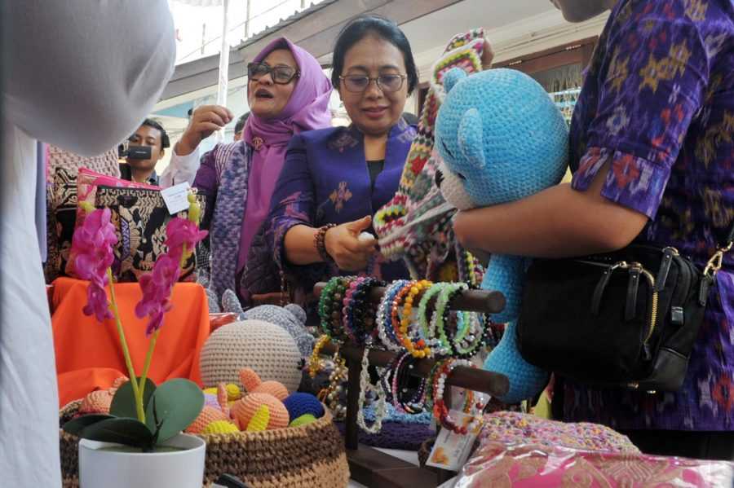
Query: Give me a length estimate for the black-framed eyeglasses located at (379,80).
Result: roughly 0.13 m
Query: What's the actual width across the price tag located at (453,444)?
Result: roughly 0.05 m
Query: I'm curious how wide the crocheted ball located at (250,353) is.
Result: roughly 0.15 m
Query: For this image, determine the depth of the price tag located at (453,444).
Result: roughly 1.48 m
